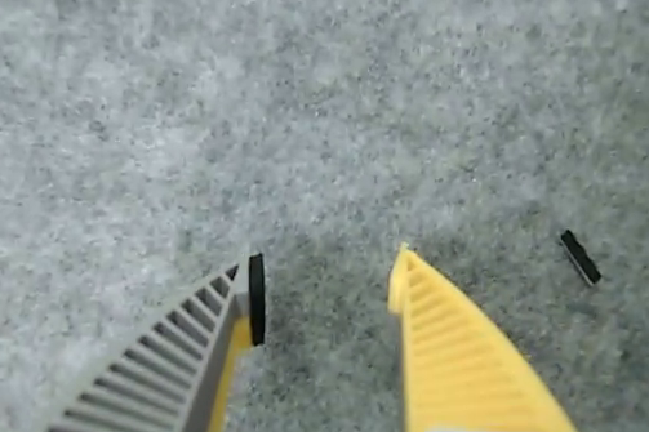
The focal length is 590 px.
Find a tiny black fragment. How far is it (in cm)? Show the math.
Pixel: (581, 258)
Endpoints: (562, 232), (597, 283)
Size in pixels = sqrt((597 - 562)**2 + (283 - 232)**2) = 62 px
Real size ~ 1.4 cm
Depth = focal length * real size / size in pixels = 590 * 1.4 / 62 = 13.3 cm
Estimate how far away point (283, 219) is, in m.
0.14
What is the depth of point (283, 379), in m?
0.14
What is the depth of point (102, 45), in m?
0.14
